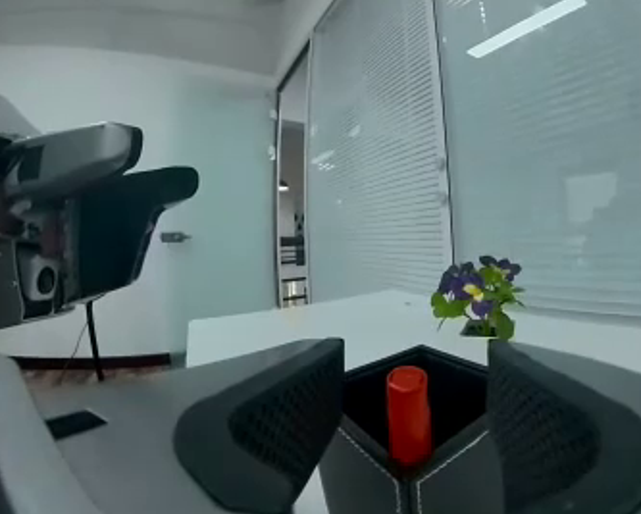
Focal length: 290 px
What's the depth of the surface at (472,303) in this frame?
Somewhere near 0.31 meters.
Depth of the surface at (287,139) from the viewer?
It's about 2.45 meters away.
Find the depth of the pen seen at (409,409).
Approximately 0.10 meters.
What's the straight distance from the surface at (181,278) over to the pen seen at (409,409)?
Close to 2.47 meters.
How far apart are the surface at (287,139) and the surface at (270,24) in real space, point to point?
My estimate is 1.25 meters.
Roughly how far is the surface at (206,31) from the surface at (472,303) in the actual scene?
Somewhere around 3.05 meters.
